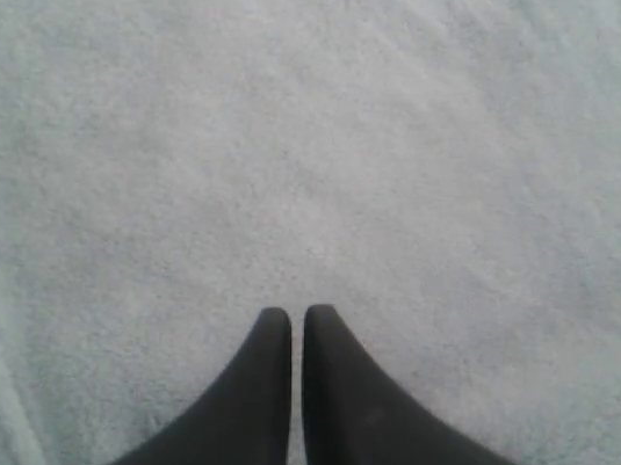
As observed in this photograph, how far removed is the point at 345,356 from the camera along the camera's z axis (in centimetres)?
9.3

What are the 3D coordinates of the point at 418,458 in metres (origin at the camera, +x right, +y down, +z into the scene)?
(0.012, 0.025, 0.063)

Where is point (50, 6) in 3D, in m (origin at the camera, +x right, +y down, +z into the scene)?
(-0.080, -0.070, 0.174)

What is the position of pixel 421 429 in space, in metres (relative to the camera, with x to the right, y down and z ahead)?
(0.014, 0.024, 0.072)

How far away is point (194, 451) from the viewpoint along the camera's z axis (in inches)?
2.53

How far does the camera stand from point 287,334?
0.337 ft

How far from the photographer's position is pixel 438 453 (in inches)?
2.55

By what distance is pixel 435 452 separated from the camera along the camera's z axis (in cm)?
6.5

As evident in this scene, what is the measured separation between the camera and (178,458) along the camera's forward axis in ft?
0.20

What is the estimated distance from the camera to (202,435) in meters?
0.07

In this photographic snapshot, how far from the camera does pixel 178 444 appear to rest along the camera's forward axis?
67mm

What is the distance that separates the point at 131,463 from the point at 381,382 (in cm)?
3.8

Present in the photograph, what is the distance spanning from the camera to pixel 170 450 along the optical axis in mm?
65
